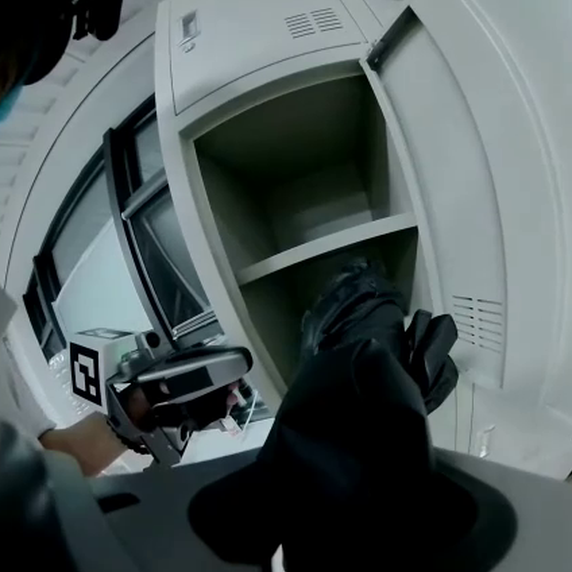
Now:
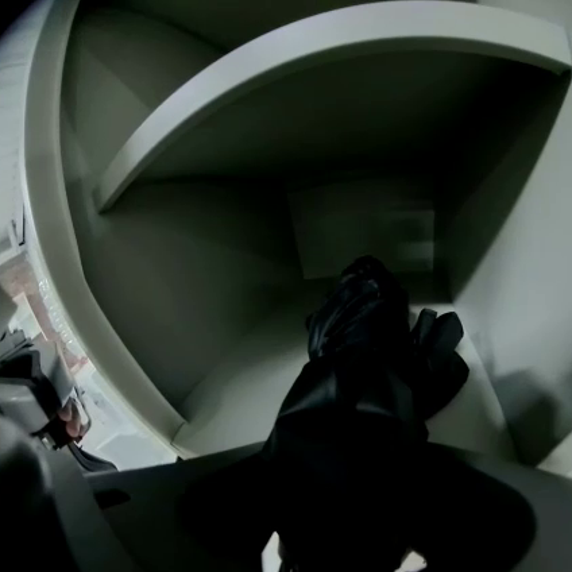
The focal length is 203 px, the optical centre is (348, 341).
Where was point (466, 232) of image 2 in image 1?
[403, 277]
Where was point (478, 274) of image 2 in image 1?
[413, 296]
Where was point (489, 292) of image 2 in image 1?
[418, 301]
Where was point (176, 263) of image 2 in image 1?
[265, 318]
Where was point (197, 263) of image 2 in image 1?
[271, 318]
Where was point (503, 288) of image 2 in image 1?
[421, 298]
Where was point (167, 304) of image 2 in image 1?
[267, 339]
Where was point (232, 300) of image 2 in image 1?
[286, 339]
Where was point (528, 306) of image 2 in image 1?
[428, 301]
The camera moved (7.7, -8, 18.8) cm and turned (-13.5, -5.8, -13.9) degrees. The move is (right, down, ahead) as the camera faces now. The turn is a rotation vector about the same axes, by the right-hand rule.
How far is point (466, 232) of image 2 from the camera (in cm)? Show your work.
In image 1: (403, 277)
Lens distortion: too large to triangulate
Estimated depth ≈ 19.2 cm
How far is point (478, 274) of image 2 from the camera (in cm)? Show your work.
In image 1: (413, 296)
Lens distortion: too large to triangulate
Estimated depth ≈ 17.3 cm
